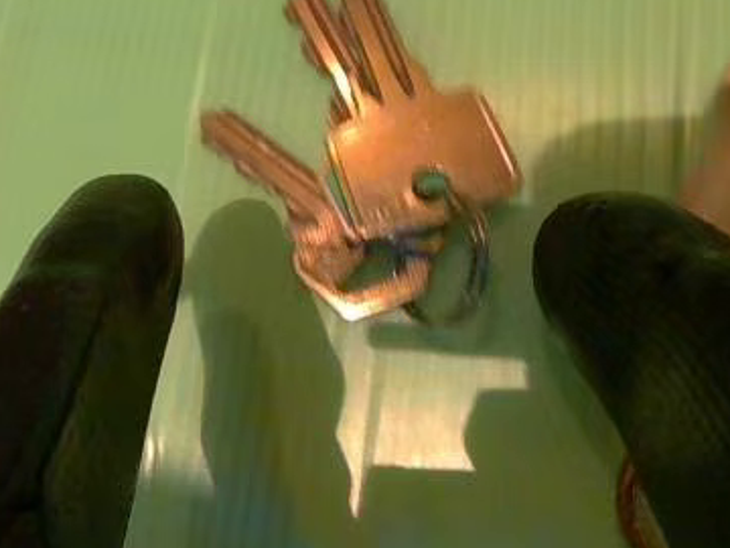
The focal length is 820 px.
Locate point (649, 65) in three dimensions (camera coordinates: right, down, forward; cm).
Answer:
(3.9, -2.8, 11.1)

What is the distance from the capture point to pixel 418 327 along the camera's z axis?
11.3cm

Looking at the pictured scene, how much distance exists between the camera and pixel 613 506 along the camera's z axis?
0.328 feet

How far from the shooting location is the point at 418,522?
109 mm

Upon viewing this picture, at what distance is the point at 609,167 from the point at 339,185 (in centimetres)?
3.7

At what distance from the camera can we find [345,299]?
114 mm

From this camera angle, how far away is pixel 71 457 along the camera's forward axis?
0.06m

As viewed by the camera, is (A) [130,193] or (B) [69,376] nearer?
(B) [69,376]

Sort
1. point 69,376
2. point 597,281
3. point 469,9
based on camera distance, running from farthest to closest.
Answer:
1. point 469,9
2. point 597,281
3. point 69,376

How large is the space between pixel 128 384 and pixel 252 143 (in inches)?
2.13

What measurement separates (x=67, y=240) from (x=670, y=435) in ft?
0.20

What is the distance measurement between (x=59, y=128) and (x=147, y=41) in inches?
0.81

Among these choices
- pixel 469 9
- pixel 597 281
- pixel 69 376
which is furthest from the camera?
pixel 469 9

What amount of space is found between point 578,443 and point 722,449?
32 mm

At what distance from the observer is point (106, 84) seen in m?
0.13

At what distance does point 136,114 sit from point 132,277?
0.183 ft

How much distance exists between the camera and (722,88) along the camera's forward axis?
0.351 feet

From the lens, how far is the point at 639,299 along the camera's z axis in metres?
0.09

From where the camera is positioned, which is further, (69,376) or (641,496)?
(641,496)

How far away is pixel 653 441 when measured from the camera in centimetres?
8.5

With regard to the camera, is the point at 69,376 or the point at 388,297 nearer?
the point at 69,376

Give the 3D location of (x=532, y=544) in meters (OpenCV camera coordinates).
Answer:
(0.020, 0.032, 0.103)

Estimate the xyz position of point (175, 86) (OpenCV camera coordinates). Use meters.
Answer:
(-0.031, -0.030, 0.127)
